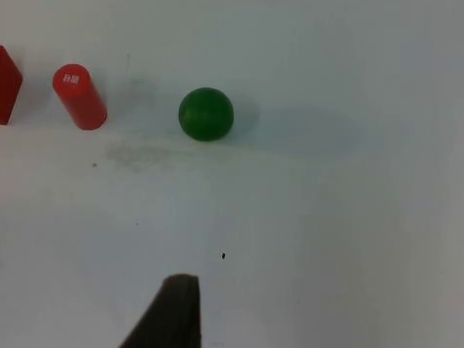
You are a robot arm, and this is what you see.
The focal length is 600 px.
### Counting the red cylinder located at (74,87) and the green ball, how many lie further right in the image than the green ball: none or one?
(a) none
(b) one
a

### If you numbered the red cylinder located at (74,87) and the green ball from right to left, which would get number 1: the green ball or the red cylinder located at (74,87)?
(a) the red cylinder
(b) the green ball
b

